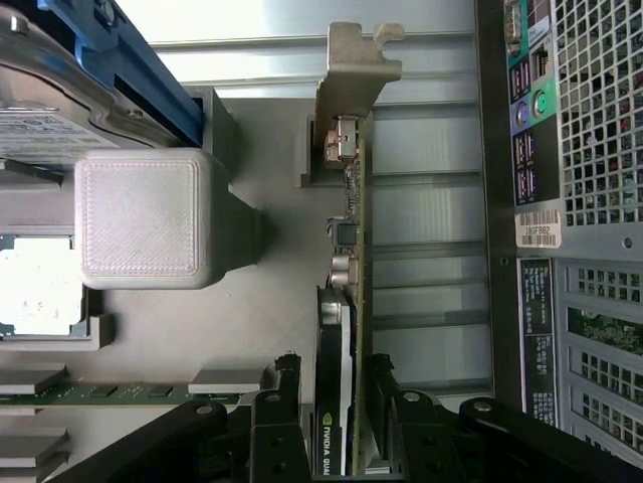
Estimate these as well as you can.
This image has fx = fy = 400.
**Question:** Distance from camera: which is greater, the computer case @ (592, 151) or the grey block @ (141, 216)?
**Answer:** The computer case is more distant.

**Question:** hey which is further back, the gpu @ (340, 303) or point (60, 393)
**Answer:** It's point (60, 393).

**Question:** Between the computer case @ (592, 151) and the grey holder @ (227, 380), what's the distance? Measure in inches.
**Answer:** I get 7.5 inches.

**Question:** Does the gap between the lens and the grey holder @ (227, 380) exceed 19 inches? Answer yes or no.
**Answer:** No.

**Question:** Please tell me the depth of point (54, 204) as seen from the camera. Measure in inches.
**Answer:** Looks like 8.5 inches.

